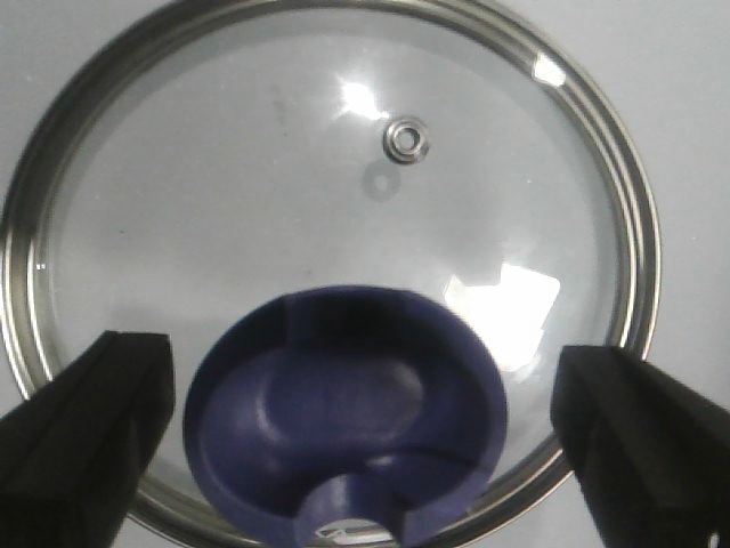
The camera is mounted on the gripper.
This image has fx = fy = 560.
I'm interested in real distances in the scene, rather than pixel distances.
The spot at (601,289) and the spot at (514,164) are 4.8 cm apart.
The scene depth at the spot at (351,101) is 14.4 cm.
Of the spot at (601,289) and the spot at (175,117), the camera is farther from the spot at (601,289).
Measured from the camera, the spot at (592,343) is 17.6 cm away.
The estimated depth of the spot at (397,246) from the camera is 15.9 cm.
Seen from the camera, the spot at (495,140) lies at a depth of 15.1 cm.
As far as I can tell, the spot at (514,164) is 15.4 cm from the camera.
